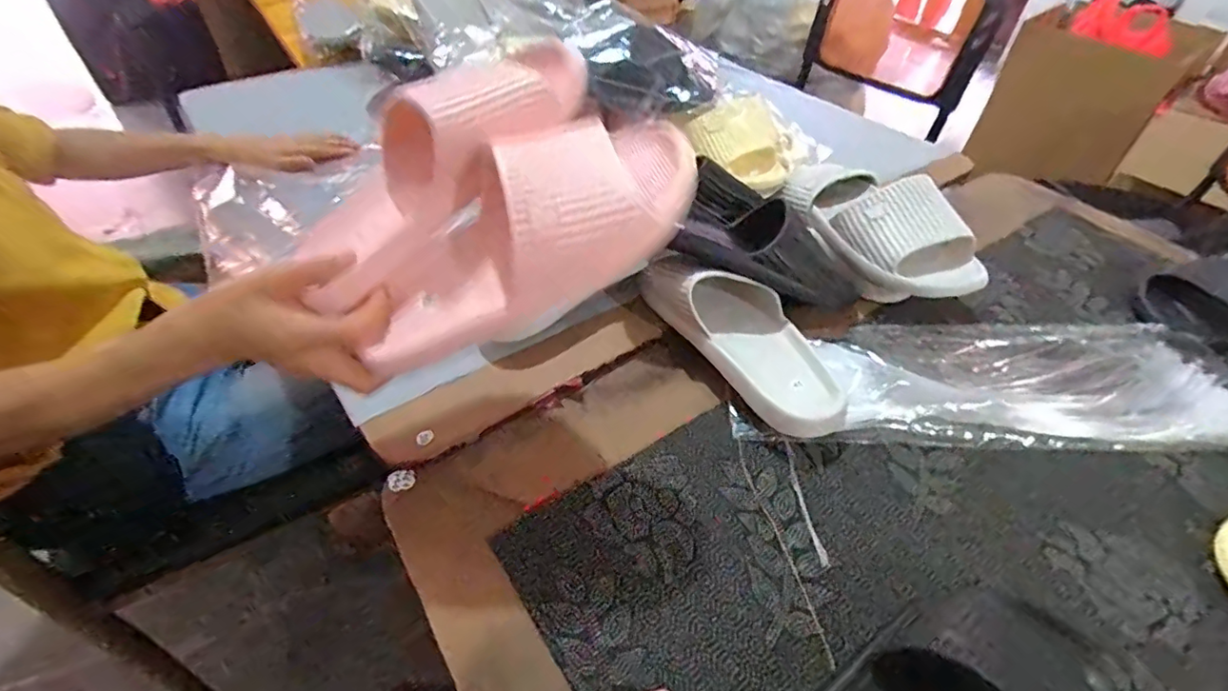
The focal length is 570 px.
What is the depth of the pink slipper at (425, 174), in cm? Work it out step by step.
Edge pixels: (304, 301), (579, 53)
Real span parallel to the image plane ≈ 25.6 cm
Span in pixels = √((579 − 304)² + (301 − 53)²) = 370 px
Depth = focal length × real span / span in pixels = 570 × 25.6 / 370 = 39.4 cm
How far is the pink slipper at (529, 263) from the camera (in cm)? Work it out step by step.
Edge pixels: (387, 287), (693, 153)
Real span parallel to the image plane ≈ 21.8 cm
Span in pixels = √((693 − 387)² + (287 − 153)²) = 334 px
Depth = focal length × real span / span in pixels = 570 × 21.8 / 334 = 37.2 cm
